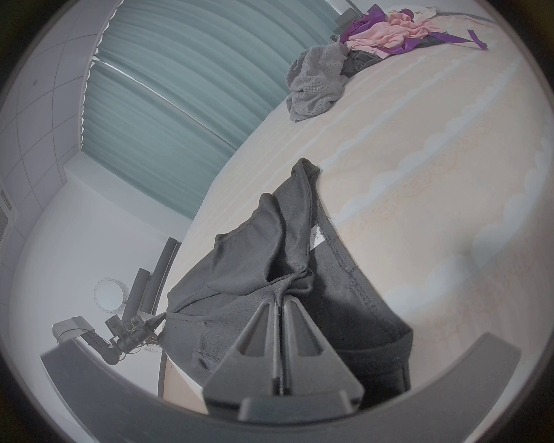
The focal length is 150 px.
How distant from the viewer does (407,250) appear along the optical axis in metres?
0.07

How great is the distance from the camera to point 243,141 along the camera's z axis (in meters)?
1.46

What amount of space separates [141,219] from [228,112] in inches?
79.17

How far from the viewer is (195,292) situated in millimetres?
251

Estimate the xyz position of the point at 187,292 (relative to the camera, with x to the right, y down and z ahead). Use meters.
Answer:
(-0.197, 0.157, 0.282)

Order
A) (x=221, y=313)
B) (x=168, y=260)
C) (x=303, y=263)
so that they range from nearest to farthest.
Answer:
1. (x=303, y=263)
2. (x=221, y=313)
3. (x=168, y=260)

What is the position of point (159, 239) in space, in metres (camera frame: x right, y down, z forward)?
(-1.829, 0.284, 1.956)

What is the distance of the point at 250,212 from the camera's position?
0.26 meters

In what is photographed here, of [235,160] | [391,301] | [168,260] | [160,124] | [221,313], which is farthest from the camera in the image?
[168,260]

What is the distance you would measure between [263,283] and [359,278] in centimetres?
7.7

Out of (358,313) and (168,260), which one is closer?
(358,313)

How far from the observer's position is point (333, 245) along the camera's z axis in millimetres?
107

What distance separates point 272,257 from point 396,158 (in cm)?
13.5

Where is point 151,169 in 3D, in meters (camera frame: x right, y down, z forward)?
(-1.736, -0.724, 1.632)

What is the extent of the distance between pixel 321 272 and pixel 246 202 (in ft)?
0.75

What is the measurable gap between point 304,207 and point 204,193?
2.17m

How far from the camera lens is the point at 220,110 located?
1.21 metres

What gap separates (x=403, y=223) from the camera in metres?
0.07

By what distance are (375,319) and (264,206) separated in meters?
0.15

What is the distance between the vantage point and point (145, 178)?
1.72m

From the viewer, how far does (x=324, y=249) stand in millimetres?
112

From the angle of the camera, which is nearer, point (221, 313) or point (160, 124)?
point (221, 313)

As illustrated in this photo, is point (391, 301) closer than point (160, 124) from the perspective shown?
Yes
